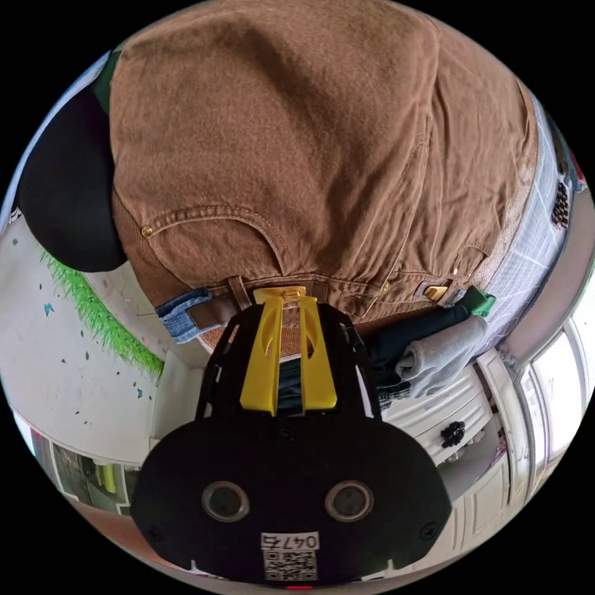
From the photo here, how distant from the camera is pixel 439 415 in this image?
3.305 ft

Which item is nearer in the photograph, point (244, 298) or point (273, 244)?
point (273, 244)

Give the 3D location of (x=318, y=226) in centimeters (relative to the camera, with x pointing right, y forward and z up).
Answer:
(2.0, 18.1, 8.3)

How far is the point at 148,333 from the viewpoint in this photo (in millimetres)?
1370

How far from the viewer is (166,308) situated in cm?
22.6

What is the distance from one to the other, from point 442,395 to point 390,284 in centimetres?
160.4

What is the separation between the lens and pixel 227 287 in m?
0.241

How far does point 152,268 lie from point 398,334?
1.691 ft

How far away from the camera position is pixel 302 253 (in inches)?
8.48

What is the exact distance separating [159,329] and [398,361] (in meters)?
1.967

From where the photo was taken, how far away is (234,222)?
0.173m

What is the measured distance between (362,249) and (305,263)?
0.076 meters

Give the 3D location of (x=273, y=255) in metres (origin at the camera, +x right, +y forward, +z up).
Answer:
(-0.033, 0.214, 0.059)

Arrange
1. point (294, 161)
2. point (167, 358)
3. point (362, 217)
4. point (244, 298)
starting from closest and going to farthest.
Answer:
point (294, 161)
point (362, 217)
point (244, 298)
point (167, 358)

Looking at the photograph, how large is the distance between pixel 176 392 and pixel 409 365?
243.1 cm

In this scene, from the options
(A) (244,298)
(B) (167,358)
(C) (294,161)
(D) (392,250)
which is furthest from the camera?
(B) (167,358)

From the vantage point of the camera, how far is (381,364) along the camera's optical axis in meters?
0.437

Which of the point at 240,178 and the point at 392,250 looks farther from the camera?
the point at 392,250

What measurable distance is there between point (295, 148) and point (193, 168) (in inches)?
3.75

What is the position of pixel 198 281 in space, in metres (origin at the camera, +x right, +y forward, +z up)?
(-0.144, 0.222, 0.029)

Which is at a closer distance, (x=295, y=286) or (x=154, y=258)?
(x=154, y=258)

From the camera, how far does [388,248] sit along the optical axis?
0.667 feet

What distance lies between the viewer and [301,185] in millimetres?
145
